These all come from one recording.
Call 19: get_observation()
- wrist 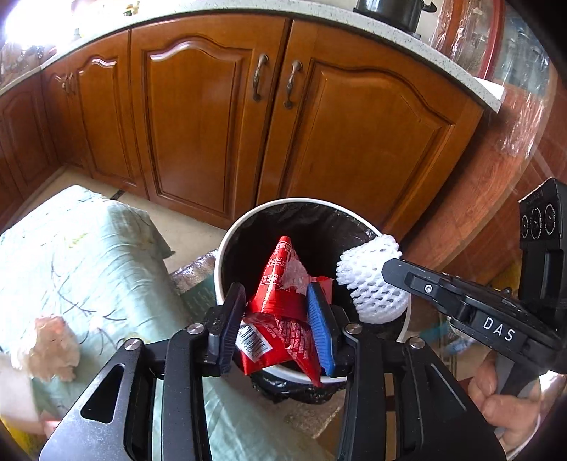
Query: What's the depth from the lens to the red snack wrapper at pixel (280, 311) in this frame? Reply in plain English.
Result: Approximately 99 mm.
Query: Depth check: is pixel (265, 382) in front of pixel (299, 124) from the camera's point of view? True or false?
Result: True
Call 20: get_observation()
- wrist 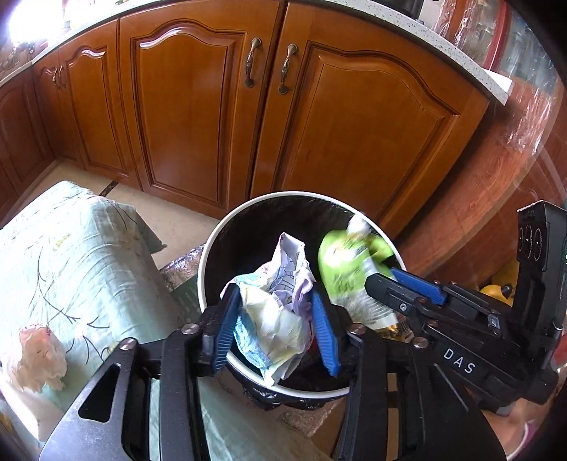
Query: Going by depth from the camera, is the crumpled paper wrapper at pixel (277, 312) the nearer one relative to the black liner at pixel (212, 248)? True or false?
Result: True
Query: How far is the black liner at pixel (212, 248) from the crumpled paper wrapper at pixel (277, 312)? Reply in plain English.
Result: I'd say 92 mm.
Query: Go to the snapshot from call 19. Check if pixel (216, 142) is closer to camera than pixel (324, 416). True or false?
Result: False
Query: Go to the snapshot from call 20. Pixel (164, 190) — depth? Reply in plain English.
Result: Somewhere near 728 mm.
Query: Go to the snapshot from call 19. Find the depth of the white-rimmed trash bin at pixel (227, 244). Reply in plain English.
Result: That's 199 mm.
